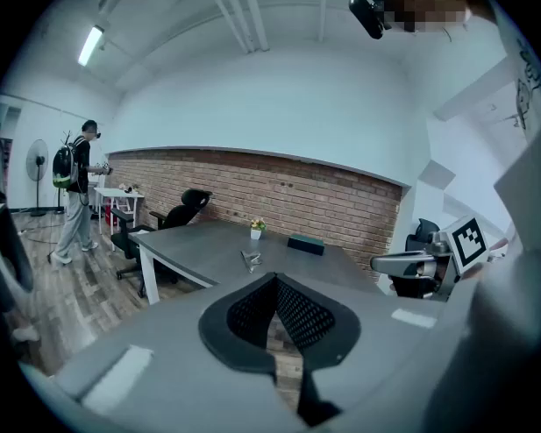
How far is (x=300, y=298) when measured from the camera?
0.243 ft

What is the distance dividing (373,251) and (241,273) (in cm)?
119.3

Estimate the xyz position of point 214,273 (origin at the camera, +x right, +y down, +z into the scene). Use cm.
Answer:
(-20.1, 20.6, 43.8)

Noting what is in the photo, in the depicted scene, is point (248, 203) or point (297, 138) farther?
point (248, 203)

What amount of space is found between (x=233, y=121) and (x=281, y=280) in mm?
1351

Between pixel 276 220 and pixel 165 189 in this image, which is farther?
pixel 165 189

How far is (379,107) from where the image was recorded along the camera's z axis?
75.9 cm

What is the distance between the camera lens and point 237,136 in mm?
1033

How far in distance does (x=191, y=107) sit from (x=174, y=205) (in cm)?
115.7

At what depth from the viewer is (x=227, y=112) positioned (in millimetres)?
1030

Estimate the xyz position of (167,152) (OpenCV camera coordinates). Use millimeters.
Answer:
(-1345, -818, 1363)

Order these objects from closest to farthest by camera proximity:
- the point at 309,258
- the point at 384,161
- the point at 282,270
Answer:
1. the point at 282,270
2. the point at 309,258
3. the point at 384,161

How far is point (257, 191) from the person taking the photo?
1177 mm

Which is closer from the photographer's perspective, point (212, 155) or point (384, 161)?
point (384, 161)

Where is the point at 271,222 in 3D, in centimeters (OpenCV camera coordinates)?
(0.8, 5.1, 117.5)

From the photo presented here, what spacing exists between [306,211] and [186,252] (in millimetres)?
919

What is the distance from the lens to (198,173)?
50.60 inches

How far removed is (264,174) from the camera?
1151mm

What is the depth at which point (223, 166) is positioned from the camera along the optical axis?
1.222 m

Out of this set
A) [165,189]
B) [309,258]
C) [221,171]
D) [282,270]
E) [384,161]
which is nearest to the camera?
[282,270]

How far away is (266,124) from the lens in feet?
3.199

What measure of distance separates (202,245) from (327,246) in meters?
0.914

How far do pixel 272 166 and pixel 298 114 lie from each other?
502mm
